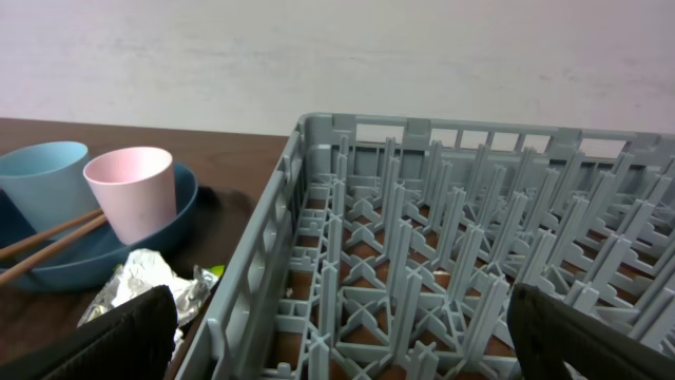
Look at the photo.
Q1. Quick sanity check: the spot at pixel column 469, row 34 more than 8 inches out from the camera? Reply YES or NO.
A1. YES

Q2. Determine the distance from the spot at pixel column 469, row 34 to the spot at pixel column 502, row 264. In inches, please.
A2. The distance is about 13.5 inches.

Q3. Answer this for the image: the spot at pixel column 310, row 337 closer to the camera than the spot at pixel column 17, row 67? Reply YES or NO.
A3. YES

